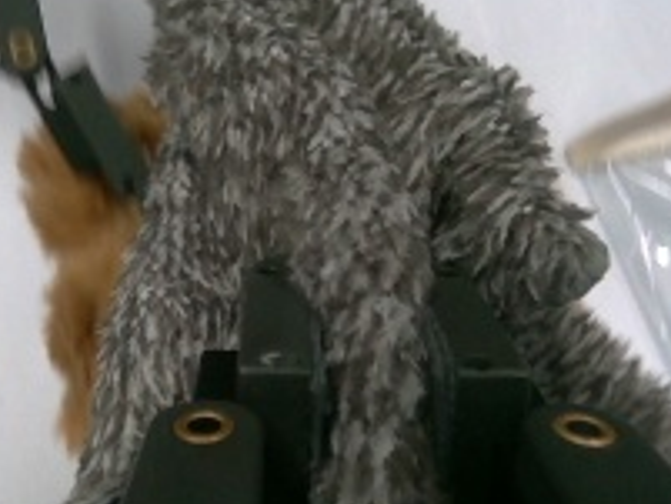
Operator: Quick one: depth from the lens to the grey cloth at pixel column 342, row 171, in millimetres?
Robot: 96
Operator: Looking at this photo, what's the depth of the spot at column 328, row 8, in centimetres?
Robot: 13.3
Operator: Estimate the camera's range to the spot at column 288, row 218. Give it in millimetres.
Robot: 96
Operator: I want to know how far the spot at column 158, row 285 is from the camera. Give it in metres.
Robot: 0.096
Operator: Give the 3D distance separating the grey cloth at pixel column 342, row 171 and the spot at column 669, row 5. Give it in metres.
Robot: 0.294
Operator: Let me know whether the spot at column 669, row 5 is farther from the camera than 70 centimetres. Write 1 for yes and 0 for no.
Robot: 0
